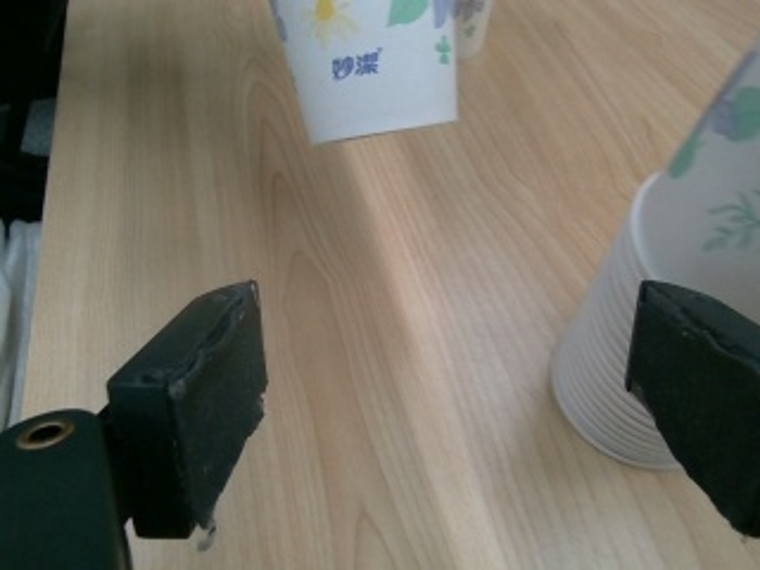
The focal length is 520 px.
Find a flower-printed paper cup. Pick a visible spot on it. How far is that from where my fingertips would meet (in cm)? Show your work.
Where the fingertips would meet: pixel (446, 314), depth ≈ 11.2 cm
Flower-printed paper cup: pixel (369, 48), depth ≈ 15.5 cm
Forward = object depth - fingertip depth = 15.5 - 11.2 = 4.3 cm
Right of the fingertips ≈ -2.0 cm
Down from the fingertips ≈ -7.7 cm
Total distance = √(forward² + right² + down²) = √(4.3² + (-2.0)² + (-7.7)²) = 9.0 cm
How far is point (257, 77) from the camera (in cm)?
34.1
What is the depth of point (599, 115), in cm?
32.1
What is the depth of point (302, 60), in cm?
16.5
